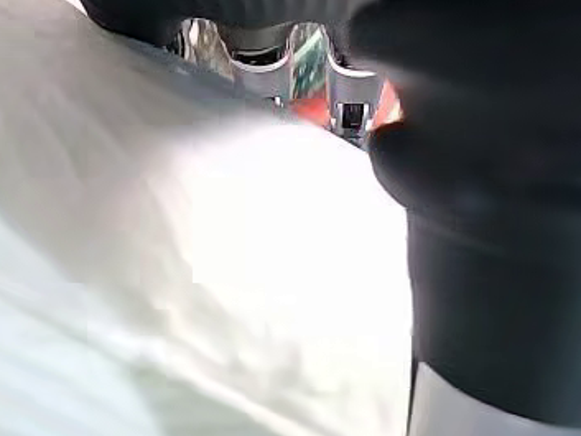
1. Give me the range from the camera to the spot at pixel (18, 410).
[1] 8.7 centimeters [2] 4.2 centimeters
1
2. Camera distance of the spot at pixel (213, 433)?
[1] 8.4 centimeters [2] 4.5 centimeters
1
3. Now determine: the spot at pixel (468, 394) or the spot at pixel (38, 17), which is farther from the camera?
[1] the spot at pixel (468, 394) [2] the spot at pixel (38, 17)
2
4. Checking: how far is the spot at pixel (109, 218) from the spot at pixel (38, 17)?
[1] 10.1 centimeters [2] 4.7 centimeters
2
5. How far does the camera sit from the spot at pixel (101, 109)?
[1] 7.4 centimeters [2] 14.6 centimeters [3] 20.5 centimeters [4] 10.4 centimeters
4
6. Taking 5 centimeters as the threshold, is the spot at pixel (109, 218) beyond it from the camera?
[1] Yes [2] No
1
